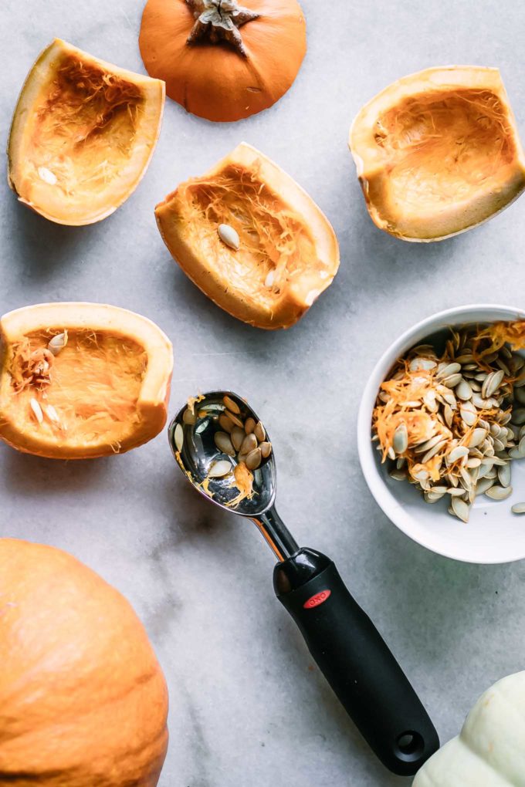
What's the camera's distance to the black scoop handle at 356,662?
~0.560 metres
Could you estimate how far the hollowed pumpkin shell at 264,235 is from the camera?
~0.589 metres
What depth does the camera see the spot at 132,491 at?
~0.602 metres
Find the depth of the spot at 24,8.
~0.607 metres
Give me the depth of the spot at 418,86.
~0.564 metres
What is the distance between the camera and the spot at 495,517?
~0.573 metres
